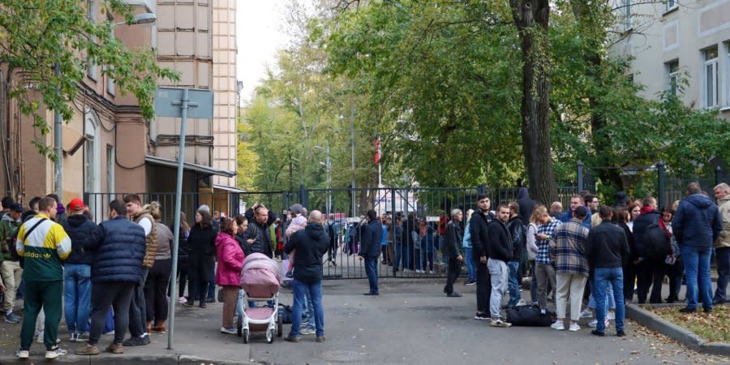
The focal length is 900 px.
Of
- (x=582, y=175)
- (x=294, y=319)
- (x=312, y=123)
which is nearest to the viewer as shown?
(x=294, y=319)

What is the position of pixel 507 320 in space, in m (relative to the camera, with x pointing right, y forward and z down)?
(2.17, 13.77, 2.11)

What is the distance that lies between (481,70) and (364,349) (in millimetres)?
14117

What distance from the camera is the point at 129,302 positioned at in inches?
433

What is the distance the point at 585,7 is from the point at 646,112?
7.76 meters

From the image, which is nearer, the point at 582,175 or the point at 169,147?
the point at 582,175

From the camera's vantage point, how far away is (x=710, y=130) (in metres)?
24.0

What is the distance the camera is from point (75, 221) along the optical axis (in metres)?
11.3

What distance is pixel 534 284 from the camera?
49.9 feet

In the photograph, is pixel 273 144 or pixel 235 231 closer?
pixel 235 231

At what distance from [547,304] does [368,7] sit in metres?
14.2

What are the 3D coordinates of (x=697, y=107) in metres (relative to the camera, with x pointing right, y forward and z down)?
(10.18, 27.64, -2.30)

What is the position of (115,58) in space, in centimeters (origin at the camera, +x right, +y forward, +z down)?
(-400, 1446, -198)

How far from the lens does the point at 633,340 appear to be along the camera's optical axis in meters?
12.3

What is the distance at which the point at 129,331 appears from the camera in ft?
39.6

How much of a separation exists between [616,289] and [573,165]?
1261 centimetres

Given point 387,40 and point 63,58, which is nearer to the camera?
point 63,58

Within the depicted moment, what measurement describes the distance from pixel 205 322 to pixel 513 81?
10445mm

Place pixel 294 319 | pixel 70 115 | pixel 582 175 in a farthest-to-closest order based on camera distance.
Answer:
pixel 582 175
pixel 70 115
pixel 294 319

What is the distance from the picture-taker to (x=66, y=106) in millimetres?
14508

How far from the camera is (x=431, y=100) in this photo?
24.2 m

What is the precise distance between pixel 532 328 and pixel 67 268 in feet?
22.0

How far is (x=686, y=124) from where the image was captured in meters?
24.2
